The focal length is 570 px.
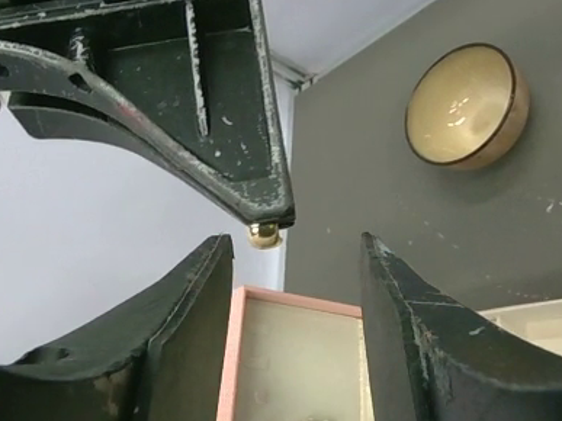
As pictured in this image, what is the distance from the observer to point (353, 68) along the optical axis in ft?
2.72

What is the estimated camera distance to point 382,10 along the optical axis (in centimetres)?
82.7

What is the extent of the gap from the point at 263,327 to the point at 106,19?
293mm

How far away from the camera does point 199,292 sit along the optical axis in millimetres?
105

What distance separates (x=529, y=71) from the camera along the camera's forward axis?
0.57 meters

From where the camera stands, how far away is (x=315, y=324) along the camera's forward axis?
0.46 metres

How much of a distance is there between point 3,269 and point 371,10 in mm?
603

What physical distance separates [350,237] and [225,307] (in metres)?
0.59

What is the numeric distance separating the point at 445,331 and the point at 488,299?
1.606ft

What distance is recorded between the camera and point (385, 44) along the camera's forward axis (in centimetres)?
78.4

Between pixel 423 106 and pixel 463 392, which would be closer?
pixel 463 392

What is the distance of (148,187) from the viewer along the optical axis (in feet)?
2.46

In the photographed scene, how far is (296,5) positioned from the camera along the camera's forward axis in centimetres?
83.8

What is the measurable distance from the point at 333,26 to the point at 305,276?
1.286 ft

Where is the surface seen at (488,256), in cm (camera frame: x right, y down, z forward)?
(20.2, 4.4, 55.1)

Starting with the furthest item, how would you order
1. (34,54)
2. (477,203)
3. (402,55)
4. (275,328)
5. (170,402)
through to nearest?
(402,55) > (477,203) > (275,328) > (34,54) > (170,402)

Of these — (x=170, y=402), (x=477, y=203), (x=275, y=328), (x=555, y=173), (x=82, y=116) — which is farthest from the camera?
(x=477, y=203)

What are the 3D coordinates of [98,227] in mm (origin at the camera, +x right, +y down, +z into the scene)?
(-222, 20, 695)

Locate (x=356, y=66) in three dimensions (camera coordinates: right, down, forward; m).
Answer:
(0.111, -0.213, 0.824)

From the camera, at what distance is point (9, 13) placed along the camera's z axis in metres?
0.19

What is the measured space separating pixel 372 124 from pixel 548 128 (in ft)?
0.85

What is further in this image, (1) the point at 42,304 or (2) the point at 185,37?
(1) the point at 42,304

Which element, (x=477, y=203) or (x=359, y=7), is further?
(x=359, y=7)
